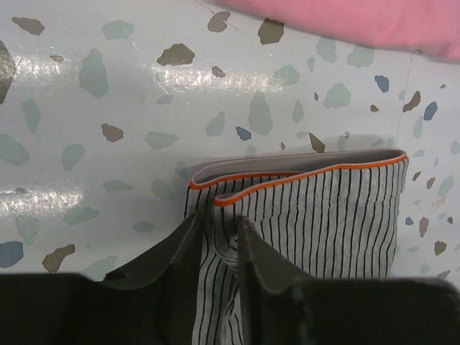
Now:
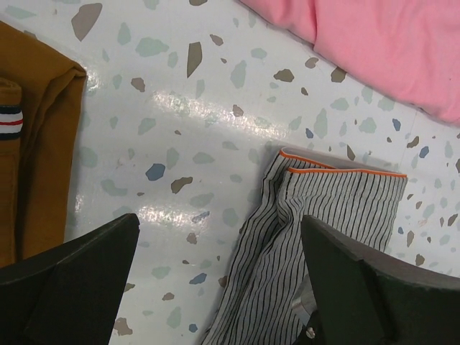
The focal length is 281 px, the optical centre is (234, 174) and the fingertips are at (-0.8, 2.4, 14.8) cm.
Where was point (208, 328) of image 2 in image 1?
out of view
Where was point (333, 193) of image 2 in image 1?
[302, 206]
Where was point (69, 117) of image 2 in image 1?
out of view
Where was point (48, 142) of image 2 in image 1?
out of view
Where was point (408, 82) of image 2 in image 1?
[391, 14]
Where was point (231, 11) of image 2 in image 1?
out of view
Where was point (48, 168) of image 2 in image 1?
out of view
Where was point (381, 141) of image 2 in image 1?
[362, 114]
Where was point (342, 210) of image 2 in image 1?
[323, 223]
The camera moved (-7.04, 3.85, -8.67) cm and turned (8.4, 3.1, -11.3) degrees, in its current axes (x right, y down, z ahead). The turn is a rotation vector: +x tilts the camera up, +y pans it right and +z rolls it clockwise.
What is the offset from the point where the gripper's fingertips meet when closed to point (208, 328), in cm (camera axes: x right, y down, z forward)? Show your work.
In image 1: out of view, so can't triangulate
Depth by eye ≈ 26.1 cm
Right of the camera = (x − centre x) × depth / focal length = (208 − 234) × 26.1 / 281 = -2.4 cm
Down from the camera = (y − centre y) × depth / focal length = (328 − 174) × 26.1 / 281 = 14.3 cm
Offset = (right, down, depth) − fingertips = (-2.4, 14.3, 26.1) − (-0.8, 2.4, 14.8) = (-1.6, 11.9, 11.3) cm
Between the fingers? no
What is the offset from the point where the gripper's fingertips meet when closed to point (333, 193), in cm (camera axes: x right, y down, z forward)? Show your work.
In image 1: (302, 206)
Lens distortion: small
With the camera's turn undone = (302, 206) rotated by (-8.4, -3.1, 11.3) degrees = (276, 260)
Disparity in y = 260 − 193 = 67 px
Pixels from centre = 260 − 174 = 86 px
Depth = (focal length × move down − pixels from centre × move ahead) / disparity = (281 × 3.85 − 86 × (-8.67)) / 67 = (1081.85 − (-745.62)) / 67 = 1827.47 / 67 = 27.3 cm
Right of the camera = (x − centre x) × depth / focal length = (333 − 234) × 27.3 / 281 = 9.6 cm
Down from the camera = (y − centre y) × depth / focal length = (193 − 174) × 27.3 / 281 = 1.8 cm
Offset = (right, down, depth) − fingertips = (9.6, 1.8, 27.3) − (-0.8, 2.4, 14.8) = (10.4, -0.6, 12.5) cm
Between the fingers? no
